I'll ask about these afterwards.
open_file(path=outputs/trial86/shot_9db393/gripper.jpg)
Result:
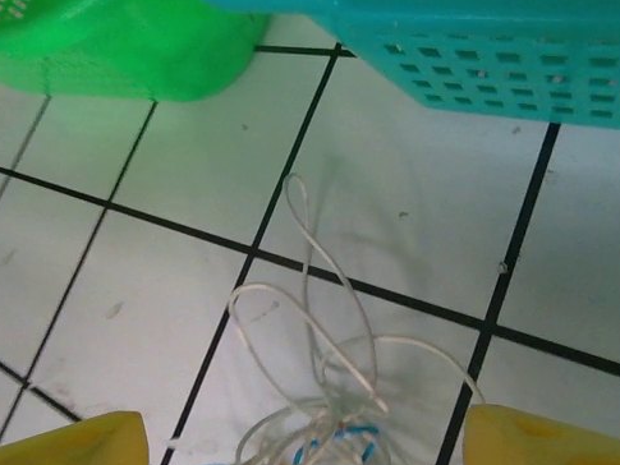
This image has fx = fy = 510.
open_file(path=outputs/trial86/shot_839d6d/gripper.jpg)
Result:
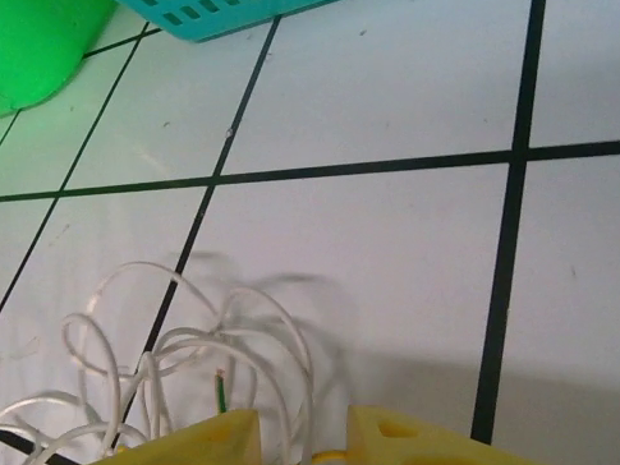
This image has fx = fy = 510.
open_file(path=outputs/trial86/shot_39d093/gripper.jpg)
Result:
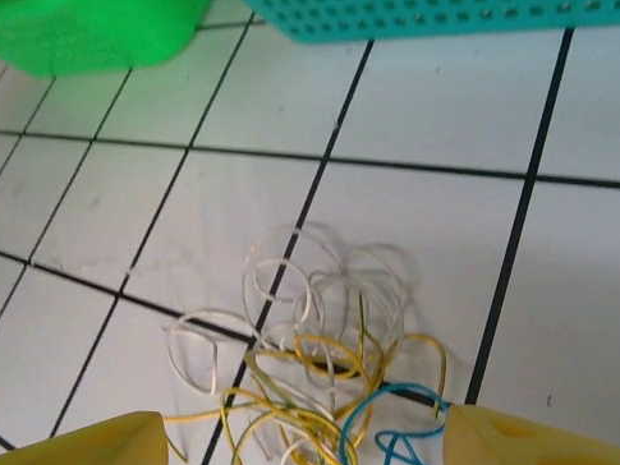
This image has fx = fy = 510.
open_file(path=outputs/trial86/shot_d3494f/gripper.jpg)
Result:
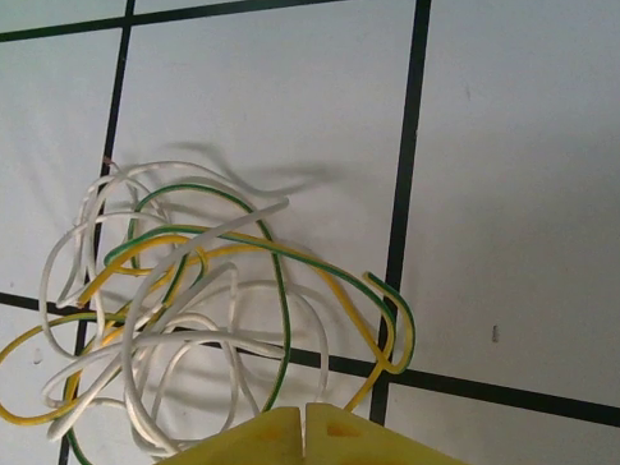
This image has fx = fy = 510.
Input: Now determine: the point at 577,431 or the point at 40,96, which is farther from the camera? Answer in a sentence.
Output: The point at 40,96 is further away.
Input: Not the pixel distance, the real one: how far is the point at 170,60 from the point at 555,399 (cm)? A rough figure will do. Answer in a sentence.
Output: It comes to 14 centimeters.
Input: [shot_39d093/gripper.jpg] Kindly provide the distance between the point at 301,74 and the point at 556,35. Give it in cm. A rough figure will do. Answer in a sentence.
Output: I'd say 13 centimeters.
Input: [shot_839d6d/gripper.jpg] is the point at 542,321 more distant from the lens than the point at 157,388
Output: No.
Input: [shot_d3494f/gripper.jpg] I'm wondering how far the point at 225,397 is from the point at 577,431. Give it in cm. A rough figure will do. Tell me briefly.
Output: Close to 9 centimeters.
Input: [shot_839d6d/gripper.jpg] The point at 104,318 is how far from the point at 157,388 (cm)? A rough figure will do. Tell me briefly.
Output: Best guess: 6 centimeters.
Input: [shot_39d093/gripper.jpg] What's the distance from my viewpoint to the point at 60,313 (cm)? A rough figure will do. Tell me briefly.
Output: Roughly 30 centimeters.
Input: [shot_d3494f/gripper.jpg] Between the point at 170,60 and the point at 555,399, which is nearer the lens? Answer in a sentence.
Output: Pretty sure it's the point at 555,399.
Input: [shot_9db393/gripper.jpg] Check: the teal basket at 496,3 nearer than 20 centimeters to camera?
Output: Yes.
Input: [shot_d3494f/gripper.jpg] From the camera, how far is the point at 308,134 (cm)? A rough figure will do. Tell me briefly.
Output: Maybe 14 centimeters.
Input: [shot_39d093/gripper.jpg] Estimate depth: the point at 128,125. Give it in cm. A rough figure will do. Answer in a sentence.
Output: That's 36 centimeters.
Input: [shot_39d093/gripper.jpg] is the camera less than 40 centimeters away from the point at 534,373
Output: Yes.
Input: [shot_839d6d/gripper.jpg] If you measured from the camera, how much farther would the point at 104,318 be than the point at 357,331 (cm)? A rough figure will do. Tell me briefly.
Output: Around 5 centimeters deeper.
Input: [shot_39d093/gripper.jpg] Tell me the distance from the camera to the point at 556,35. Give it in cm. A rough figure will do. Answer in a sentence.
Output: That's 24 centimeters.
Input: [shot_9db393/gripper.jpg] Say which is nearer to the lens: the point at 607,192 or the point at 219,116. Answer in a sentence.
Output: The point at 607,192 sits closer.
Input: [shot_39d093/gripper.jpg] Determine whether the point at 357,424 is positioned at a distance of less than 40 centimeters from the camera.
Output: Yes.
